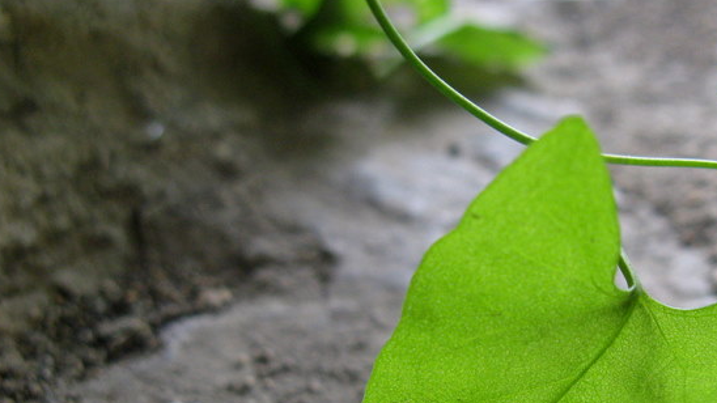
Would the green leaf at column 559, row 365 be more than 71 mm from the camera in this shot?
Yep.
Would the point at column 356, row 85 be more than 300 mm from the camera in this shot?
Nope.
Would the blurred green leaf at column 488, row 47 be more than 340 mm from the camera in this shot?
Nope.
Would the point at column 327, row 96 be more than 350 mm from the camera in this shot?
Nope.
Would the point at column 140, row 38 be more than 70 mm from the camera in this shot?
Yep.
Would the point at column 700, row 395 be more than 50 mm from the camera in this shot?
Yep.
